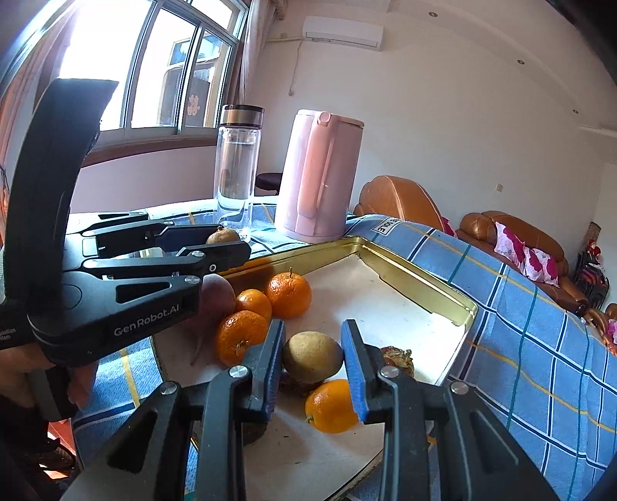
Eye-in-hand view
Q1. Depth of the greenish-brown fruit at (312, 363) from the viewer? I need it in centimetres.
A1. The greenish-brown fruit at (312, 363) sits about 9.7 centimetres away.

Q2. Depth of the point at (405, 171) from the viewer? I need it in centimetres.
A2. The point at (405, 171) sits about 216.9 centimetres away.

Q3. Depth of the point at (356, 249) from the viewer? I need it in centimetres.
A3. The point at (356, 249) sits about 33.6 centimetres away.

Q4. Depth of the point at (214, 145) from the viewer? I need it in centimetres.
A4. The point at (214, 145) sits about 152.3 centimetres away.

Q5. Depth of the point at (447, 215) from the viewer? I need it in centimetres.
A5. The point at (447, 215) sits about 227.5 centimetres away.

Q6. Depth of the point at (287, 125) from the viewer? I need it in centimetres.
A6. The point at (287, 125) sits about 211.7 centimetres away.

